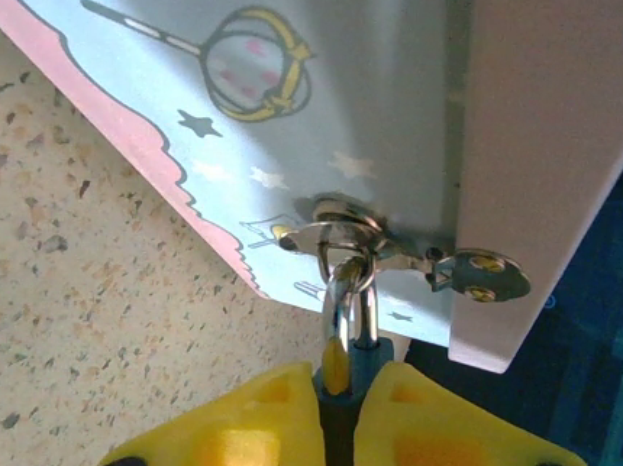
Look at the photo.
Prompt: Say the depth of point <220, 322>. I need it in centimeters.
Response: Approx. 18.6 centimeters

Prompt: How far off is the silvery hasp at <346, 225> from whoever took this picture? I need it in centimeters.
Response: Approx. 8.7 centimeters

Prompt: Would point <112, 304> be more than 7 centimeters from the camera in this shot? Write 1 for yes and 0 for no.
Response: 1

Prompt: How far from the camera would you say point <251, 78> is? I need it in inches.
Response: Approx. 2.5 inches

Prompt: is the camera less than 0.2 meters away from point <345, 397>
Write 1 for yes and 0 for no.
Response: 1

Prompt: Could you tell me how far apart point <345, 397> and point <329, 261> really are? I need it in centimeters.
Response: Approx. 2.4 centimeters

